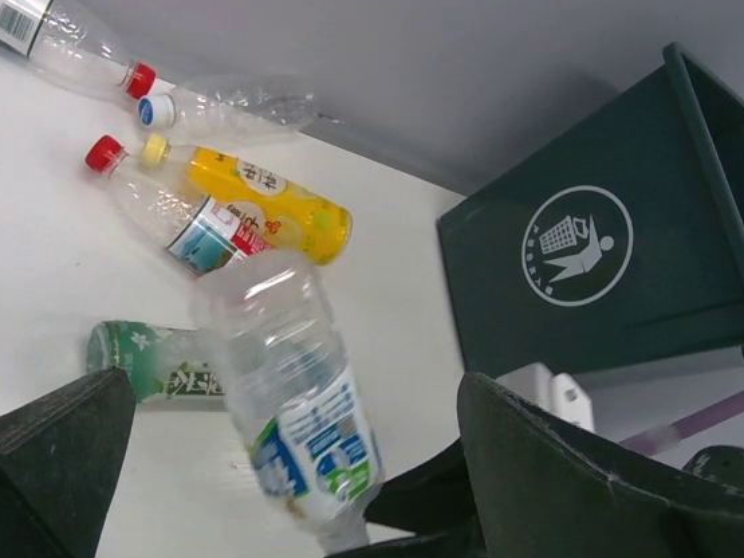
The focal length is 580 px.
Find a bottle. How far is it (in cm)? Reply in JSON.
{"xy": [262, 309], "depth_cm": 29.8}
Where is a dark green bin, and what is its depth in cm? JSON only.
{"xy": [628, 252], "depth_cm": 58.4}
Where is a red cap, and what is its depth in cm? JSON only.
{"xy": [107, 149], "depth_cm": 49.3}
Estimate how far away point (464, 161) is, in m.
0.870
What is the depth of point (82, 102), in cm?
54.1
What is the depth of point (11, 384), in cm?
43.0
